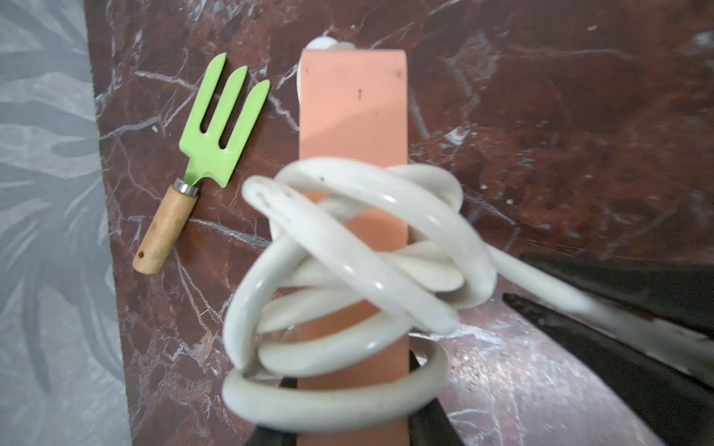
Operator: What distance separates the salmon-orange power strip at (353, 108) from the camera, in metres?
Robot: 0.070 m
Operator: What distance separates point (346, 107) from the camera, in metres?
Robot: 0.070 m
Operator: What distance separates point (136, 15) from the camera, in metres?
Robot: 0.251 m
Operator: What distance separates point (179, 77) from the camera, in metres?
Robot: 0.233 m
